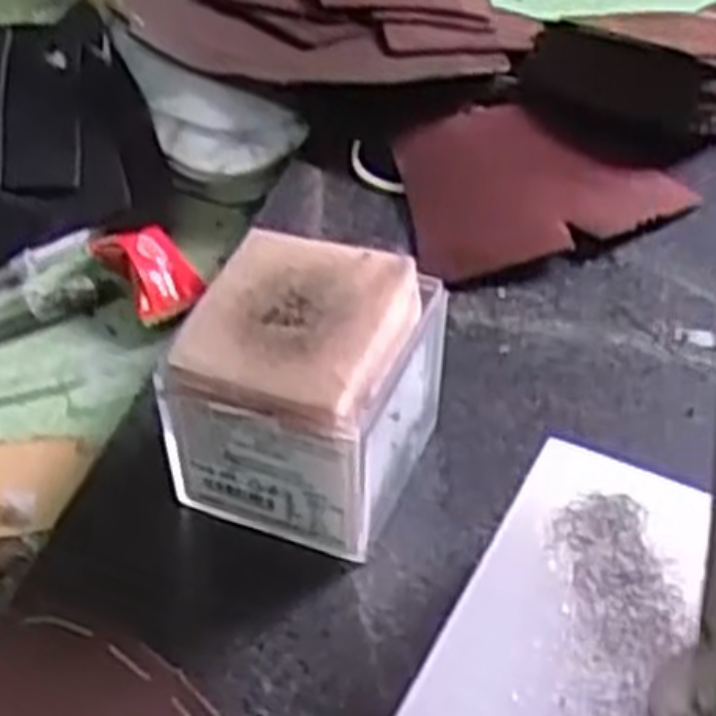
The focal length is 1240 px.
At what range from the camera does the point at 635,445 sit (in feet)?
1.134

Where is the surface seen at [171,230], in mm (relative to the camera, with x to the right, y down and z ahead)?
(-65, -44, 441)

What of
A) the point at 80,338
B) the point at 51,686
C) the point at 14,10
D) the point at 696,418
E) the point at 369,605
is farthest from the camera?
the point at 14,10

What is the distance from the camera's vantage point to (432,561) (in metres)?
0.319

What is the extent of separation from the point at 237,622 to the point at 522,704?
0.083m

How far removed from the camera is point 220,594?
31.6 cm

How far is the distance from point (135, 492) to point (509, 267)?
0.449ft

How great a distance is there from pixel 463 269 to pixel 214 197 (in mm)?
110

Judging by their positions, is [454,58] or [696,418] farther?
[454,58]

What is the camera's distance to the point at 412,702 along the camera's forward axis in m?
0.253

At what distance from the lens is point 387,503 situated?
32.8cm

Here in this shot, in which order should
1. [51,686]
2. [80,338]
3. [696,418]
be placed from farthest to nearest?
[80,338], [696,418], [51,686]

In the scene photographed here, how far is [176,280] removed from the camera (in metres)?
0.415

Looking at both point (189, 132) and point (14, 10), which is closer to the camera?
point (189, 132)

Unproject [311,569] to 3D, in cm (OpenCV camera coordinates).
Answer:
(-1.2, 5.4, 31.7)

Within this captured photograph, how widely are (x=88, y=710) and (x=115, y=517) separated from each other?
6.7 centimetres

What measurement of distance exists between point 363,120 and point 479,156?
0.144ft

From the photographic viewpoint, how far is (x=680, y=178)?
0.423 m

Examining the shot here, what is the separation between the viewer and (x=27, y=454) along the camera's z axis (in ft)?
1.222

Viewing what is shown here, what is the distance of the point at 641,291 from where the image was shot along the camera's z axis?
0.391m

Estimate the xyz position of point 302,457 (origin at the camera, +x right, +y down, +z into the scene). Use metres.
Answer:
(-0.013, 0.024, 0.296)

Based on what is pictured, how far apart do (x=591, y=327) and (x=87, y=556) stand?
16.5cm

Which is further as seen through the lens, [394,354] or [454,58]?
[454,58]
